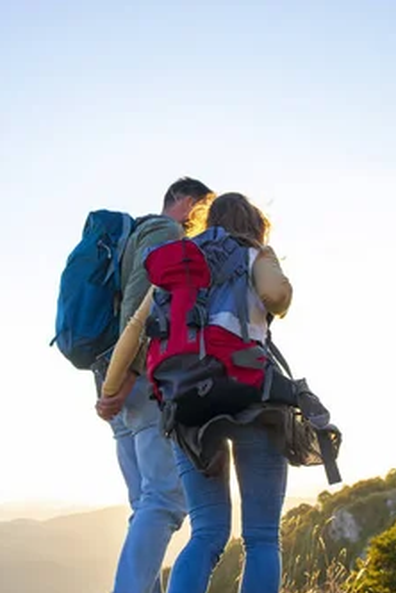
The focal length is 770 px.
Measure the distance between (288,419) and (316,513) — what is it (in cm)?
4819

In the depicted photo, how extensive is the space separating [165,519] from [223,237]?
61.5 inches

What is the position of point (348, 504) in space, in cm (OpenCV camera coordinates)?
(892, 1232, 4648)

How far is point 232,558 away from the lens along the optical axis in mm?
47594

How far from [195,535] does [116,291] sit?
5.17 ft

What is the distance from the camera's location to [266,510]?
3806 millimetres

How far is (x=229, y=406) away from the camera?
368cm

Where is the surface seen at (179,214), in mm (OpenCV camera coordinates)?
(-119, -519, 4882)

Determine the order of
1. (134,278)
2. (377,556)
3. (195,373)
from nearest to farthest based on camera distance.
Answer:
(195,373)
(134,278)
(377,556)

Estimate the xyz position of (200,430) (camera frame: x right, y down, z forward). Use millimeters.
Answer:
(13, 633, 3716)

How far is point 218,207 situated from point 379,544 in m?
14.9

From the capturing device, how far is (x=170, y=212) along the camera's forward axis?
4917 millimetres

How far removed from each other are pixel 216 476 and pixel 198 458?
0.71 feet

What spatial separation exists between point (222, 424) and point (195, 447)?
17 cm

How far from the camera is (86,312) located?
469cm

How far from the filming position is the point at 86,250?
4.85m

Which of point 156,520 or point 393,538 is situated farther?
point 393,538

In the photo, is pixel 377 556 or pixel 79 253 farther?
pixel 377 556

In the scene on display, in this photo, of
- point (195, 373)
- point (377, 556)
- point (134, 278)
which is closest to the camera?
point (195, 373)

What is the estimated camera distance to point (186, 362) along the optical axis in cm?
371

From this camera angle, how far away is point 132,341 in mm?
4178

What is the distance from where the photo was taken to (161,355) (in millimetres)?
3773

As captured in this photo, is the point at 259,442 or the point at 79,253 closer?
the point at 259,442
